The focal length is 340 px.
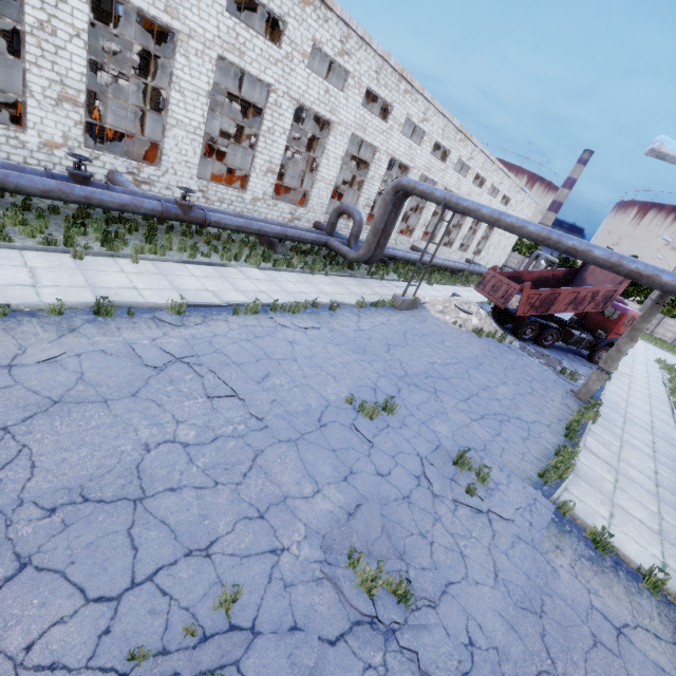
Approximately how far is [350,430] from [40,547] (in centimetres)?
481

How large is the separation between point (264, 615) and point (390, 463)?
11.2ft

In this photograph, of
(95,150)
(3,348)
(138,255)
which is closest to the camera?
(3,348)

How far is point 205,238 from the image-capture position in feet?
45.9

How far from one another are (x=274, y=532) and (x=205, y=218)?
12.2 metres

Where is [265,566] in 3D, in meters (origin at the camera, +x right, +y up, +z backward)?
(-0.88, -2.79, -4.12)

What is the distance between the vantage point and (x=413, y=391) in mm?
9422

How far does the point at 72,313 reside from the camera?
7.02m

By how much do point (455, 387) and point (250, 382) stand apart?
21.8 feet

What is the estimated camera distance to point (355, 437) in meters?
6.81

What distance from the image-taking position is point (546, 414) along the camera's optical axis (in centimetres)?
1139

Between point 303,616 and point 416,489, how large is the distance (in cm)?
300

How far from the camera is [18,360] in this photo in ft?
18.0

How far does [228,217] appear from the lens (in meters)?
14.1

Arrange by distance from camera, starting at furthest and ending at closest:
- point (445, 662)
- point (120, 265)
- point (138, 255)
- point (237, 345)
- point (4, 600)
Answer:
point (138, 255), point (120, 265), point (237, 345), point (445, 662), point (4, 600)

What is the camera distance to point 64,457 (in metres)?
4.39

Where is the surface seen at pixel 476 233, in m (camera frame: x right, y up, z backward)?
(16.86, 12.63, -41.03)

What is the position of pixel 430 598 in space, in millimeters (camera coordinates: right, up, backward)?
(1222, -3442, -4469)

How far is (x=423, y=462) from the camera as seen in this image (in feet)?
22.4

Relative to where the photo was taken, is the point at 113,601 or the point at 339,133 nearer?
the point at 113,601

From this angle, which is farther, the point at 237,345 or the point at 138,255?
the point at 138,255

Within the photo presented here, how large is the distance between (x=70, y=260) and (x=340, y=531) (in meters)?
9.46

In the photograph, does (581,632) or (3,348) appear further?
(3,348)
